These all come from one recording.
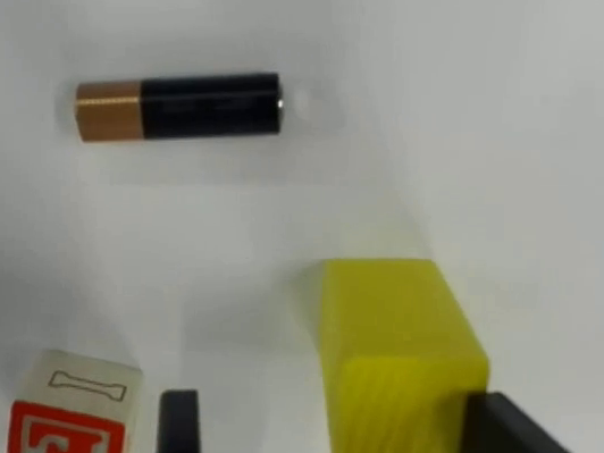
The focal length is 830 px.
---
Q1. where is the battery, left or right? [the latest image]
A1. Left.

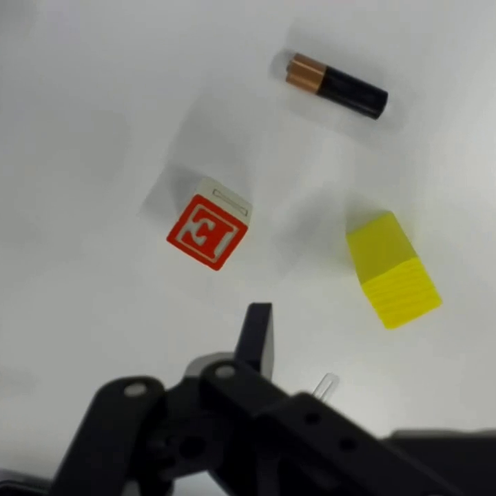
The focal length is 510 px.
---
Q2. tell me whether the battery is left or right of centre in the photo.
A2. Right.

